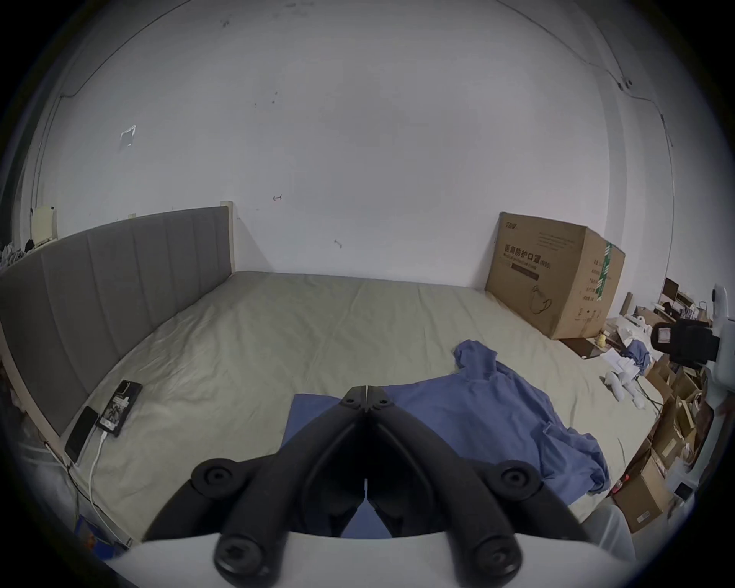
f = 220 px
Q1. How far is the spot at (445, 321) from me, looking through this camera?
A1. 76.7cm.

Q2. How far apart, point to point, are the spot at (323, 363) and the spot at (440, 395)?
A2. 27.5cm.

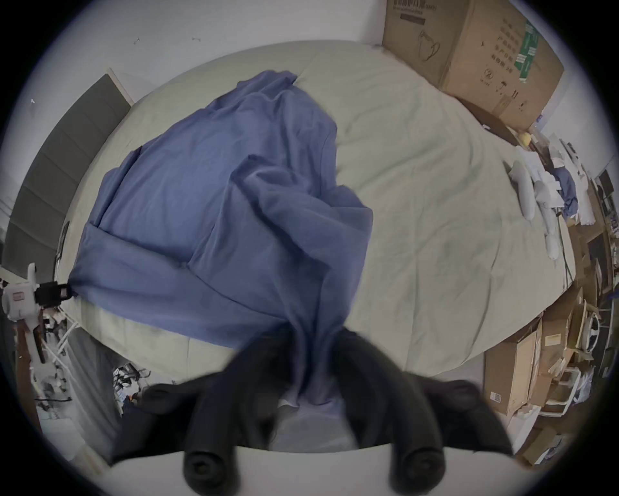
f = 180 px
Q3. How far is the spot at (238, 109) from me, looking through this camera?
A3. 23.2cm.

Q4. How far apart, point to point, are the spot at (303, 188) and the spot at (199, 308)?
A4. 15.9cm.

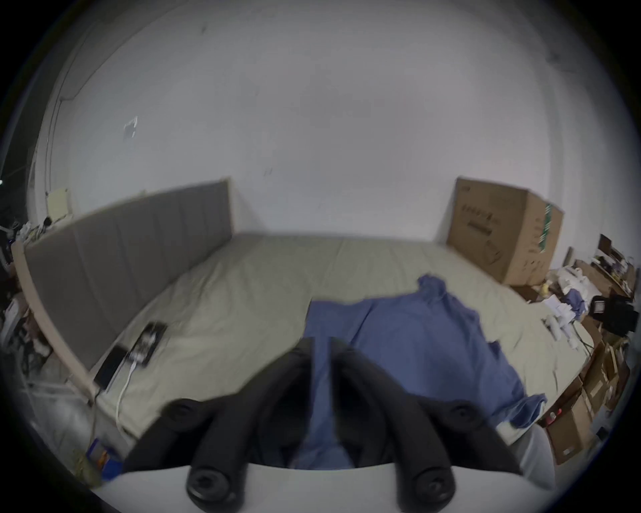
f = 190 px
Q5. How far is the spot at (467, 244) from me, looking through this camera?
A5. 99.9cm.

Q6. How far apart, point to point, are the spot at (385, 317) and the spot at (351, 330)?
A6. 11.9cm.

